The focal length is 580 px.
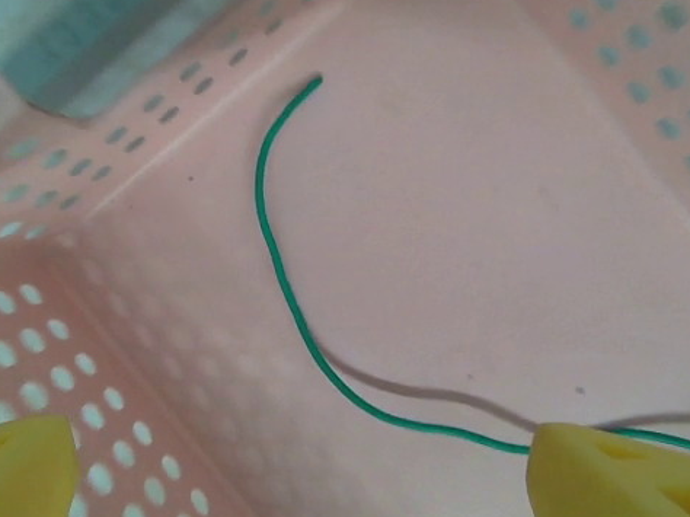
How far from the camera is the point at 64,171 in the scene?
0.157 m

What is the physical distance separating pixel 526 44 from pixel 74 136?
15.2 centimetres

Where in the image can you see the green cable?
[277, 265]

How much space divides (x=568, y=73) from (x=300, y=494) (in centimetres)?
17.7

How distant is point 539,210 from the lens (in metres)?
0.206

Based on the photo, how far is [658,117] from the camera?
0.189 m

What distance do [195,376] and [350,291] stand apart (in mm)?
63

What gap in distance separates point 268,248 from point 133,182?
0.053m

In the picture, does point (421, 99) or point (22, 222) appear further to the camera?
point (421, 99)

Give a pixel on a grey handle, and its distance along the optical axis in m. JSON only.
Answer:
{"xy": [146, 0], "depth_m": 0.122}

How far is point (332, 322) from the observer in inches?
8.09

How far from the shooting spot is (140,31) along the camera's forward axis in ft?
0.425

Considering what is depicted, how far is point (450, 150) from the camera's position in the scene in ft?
0.669

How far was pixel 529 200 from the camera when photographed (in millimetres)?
206

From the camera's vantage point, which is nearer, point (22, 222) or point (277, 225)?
point (22, 222)

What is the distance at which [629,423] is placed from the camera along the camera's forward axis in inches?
8.31

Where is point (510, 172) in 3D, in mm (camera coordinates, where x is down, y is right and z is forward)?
(-30, 58, 205)

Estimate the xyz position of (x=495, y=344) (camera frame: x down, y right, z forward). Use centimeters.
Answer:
(3.0, 5.3, 20.8)
